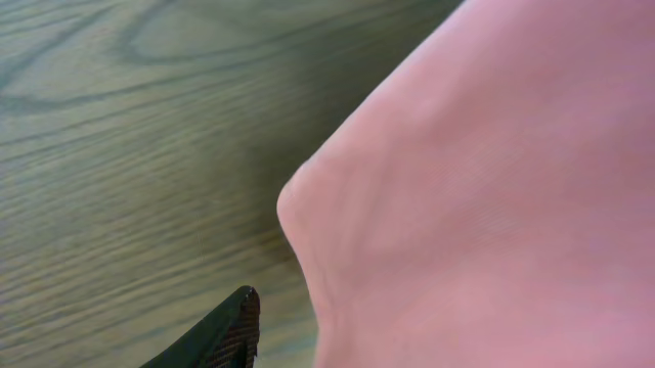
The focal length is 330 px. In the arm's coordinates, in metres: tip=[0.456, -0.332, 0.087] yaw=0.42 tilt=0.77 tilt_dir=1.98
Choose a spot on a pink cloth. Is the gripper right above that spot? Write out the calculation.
Pink cloth: pixel (467, 205)
Going straight down, the gripper lands at: (326, 296)
Offset right in the picture ≈ 0.077 m
Offset up in the picture ≈ 0.049 m
Picture right, in the arm's axes = (cos(yaw), sin(yaw)) = (cos(0.42), sin(0.42)) = (0.913, 0.408)
Picture up, in the arm's axes = (-sin(yaw), cos(yaw)) = (-0.408, 0.913)
Move = offset right * picture right + offset up * picture up = 0.077 * (0.913, 0.408) + 0.049 * (-0.408, 0.913) = (0.050, 0.076) m
Target = tip + move = (0.456, -0.332) + (0.050, 0.076) = (0.506, -0.256) m
Distance to move = sqrt(0.050^2 + 0.076^2) = 0.091 m
Lined up (within 0.02 m)? 0.091 >= 0.02, so no
